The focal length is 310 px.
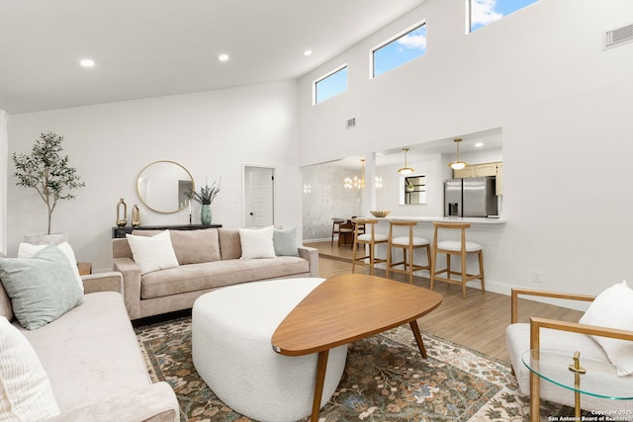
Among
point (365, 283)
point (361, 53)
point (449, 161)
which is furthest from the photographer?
point (449, 161)

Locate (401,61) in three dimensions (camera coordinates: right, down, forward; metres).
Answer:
(1.36, -2.40, 5.04)

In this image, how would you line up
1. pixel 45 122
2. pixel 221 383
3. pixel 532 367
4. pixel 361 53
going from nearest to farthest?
pixel 532 367, pixel 221 383, pixel 45 122, pixel 361 53

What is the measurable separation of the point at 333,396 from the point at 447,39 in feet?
15.1

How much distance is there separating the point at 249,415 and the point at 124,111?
5395 mm

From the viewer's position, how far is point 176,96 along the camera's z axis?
19.0ft

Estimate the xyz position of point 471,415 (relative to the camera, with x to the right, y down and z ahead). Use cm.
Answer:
(78, 103, 158)

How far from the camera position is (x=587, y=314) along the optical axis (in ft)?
5.28

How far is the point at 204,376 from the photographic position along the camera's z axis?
1.84m

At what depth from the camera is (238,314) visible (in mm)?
1787

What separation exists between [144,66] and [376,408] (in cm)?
450

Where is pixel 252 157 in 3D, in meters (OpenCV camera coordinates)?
(-1.34, -1.13, 6.61)

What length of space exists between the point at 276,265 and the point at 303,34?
3.41 m

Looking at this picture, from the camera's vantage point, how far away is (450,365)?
2072 mm

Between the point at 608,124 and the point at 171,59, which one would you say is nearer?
the point at 608,124

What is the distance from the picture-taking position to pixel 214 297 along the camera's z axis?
213 cm

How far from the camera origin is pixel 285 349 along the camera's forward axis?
1344 mm

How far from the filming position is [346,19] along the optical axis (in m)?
4.60

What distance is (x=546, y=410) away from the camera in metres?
1.62

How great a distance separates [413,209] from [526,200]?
4.93 m

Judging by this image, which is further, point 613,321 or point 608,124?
point 608,124

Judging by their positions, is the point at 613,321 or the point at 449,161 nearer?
the point at 613,321

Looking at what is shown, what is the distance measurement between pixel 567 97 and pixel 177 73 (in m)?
4.91
